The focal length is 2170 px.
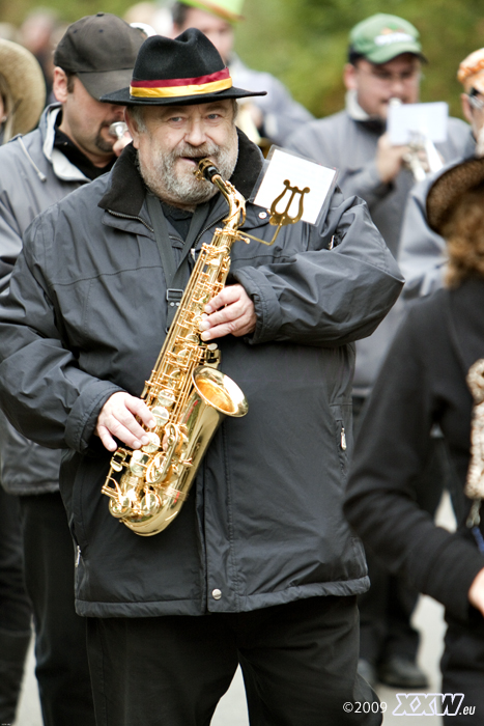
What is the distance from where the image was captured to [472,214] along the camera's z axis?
4645mm

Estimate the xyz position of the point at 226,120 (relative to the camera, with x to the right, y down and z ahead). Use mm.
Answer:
(-48, -753, 6770)

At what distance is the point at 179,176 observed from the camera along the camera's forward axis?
21.6ft

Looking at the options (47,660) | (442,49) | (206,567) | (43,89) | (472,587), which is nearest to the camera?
(472,587)

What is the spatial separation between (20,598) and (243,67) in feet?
24.9

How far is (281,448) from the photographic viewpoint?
6.25 metres

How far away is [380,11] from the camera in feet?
70.9

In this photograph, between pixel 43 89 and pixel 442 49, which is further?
pixel 442 49

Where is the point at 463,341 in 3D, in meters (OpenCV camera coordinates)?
(0.47, -0.05, 4.64)

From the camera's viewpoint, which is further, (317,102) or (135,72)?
(317,102)

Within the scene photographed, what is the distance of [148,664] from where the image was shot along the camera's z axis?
20.7ft

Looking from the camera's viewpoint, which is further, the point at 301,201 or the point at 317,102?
the point at 317,102

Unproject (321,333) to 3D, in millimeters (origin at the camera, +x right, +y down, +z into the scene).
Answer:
(232, -86, 6312)

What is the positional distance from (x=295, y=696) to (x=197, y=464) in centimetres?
75

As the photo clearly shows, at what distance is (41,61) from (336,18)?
327 centimetres

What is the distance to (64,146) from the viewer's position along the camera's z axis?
8.26 metres

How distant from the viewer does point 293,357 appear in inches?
251

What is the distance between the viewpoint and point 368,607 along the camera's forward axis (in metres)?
10.3

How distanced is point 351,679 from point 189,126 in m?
1.75

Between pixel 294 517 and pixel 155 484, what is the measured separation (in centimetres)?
41

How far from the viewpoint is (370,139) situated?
37.7ft

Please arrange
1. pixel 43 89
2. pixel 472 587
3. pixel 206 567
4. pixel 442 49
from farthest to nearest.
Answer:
1. pixel 442 49
2. pixel 43 89
3. pixel 206 567
4. pixel 472 587

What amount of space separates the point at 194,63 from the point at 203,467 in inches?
48.6
